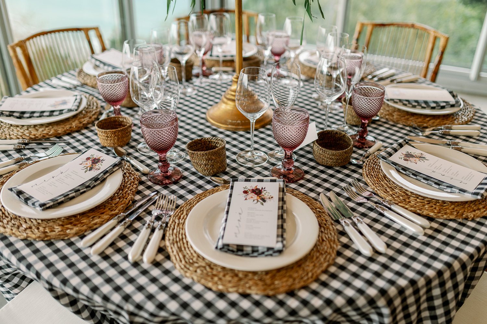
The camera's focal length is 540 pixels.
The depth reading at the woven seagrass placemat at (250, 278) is 971 mm.
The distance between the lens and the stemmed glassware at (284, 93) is 1363 mm.
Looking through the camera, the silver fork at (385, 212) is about 1131 mm away.
